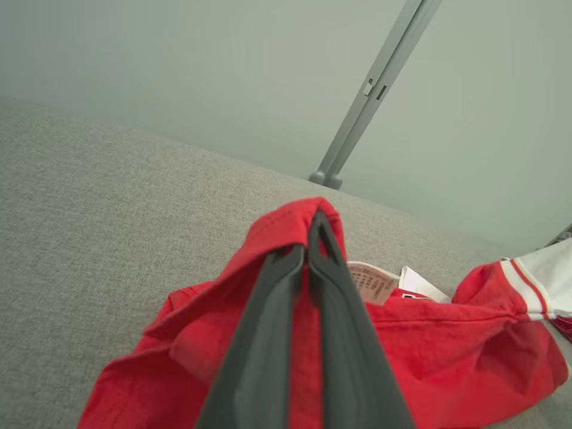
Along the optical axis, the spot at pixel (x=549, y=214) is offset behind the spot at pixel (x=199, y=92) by 339 millimetres.
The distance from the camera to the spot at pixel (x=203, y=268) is 215 millimetres.
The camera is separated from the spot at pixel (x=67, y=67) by 454 millimetres.
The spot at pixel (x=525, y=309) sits 200 millimetres from the camera.
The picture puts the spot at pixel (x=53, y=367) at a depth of 140 millimetres.
